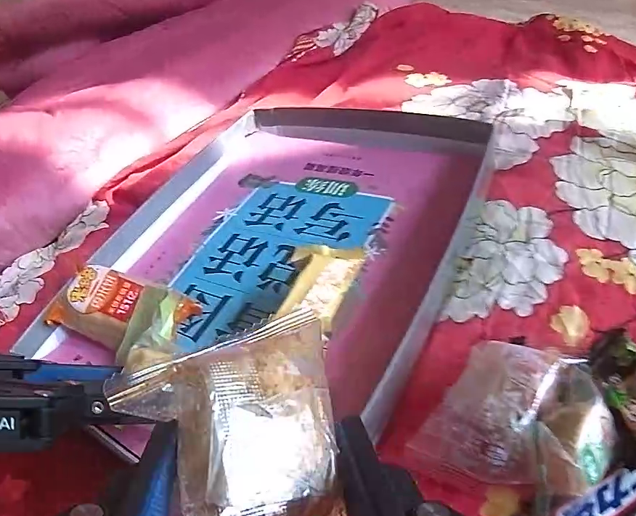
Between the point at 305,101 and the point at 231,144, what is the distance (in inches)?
4.66

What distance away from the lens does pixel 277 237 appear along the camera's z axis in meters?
0.30

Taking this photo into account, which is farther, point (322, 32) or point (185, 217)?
point (322, 32)

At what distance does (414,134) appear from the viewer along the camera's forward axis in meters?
0.34

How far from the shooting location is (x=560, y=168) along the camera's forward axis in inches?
11.43

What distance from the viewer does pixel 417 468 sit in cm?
16.9

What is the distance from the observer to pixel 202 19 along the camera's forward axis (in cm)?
62.6

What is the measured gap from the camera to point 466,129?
0.31 metres

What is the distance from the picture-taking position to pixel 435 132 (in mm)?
325

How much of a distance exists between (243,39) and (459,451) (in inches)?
22.12

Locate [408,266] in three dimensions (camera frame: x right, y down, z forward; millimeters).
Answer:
(52, 4, 253)

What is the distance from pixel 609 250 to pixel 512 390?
5.23 inches

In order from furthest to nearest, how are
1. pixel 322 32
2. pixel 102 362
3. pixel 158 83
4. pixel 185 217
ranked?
pixel 322 32 > pixel 158 83 > pixel 185 217 > pixel 102 362

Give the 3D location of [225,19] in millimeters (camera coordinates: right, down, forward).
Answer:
(-129, -371, 607)

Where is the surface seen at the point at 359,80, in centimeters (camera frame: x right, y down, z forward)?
(4.9, -19.5, 46.2)

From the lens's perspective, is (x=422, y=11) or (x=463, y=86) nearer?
(x=463, y=86)

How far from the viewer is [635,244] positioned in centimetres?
22.0

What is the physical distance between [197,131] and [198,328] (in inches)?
10.75

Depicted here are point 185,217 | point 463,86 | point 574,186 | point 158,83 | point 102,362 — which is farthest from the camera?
point 158,83

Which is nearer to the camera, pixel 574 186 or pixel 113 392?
pixel 113 392

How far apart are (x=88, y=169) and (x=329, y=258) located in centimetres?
31.8

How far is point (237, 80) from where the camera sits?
510mm

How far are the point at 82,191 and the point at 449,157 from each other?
34.9cm
